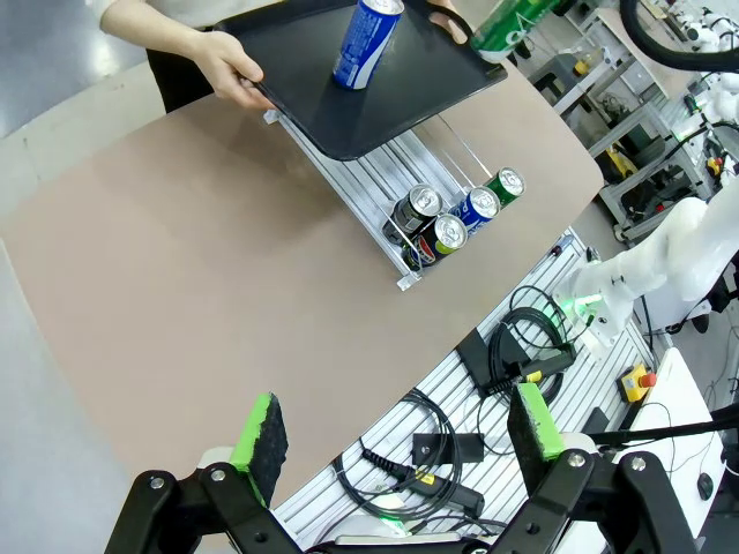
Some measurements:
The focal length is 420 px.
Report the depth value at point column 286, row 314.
The depth is 0.586 metres.

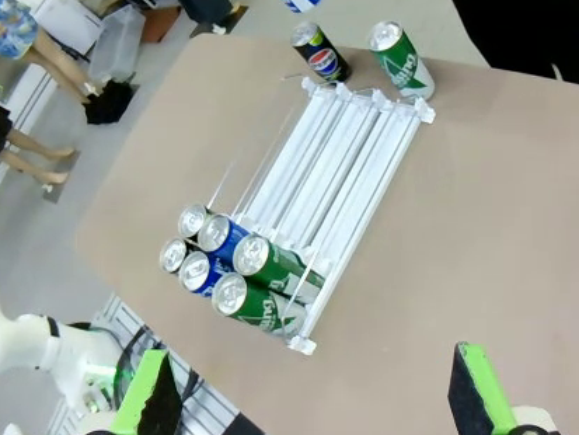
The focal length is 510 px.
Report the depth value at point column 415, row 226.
The depth is 0.645 metres.

